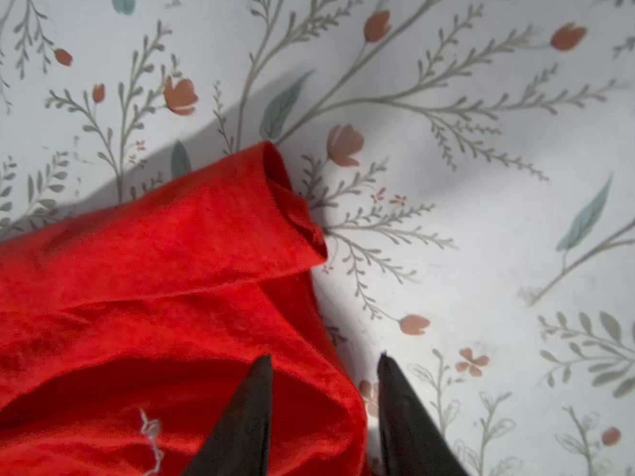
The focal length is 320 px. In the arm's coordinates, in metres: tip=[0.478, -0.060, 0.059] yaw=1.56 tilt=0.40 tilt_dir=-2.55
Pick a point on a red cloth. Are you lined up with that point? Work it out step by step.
Red cloth: pixel (121, 312)
Where the gripper would land: (346, 299)
Offset right in the picture ≈ -0.111 m
Offset up in the picture ≈ -0.015 m
Picture right, in the arm's axes = (cos(yaw), sin(yaw)) = (cos(1.56), sin(1.56)) = (0.011, 1.000)
Picture up, in the arm's axes = (-sin(yaw), cos(yaw)) = (-1.000, 0.011)
Move = offset right × picture right + offset up × picture up = -0.111 × (0.011, 1.000) + (-0.015) × (-1.000, 0.011) = (0.014, -0.111) m
Target = tip + move = (0.478, -0.060) + (0.014, -0.111) = (0.492, -0.171) m
Length of the move = √(0.014² + (-0.111)²) = 0.112 m
Lined up (within 0.02 m)? 0.112 ≥ 0.02, so no
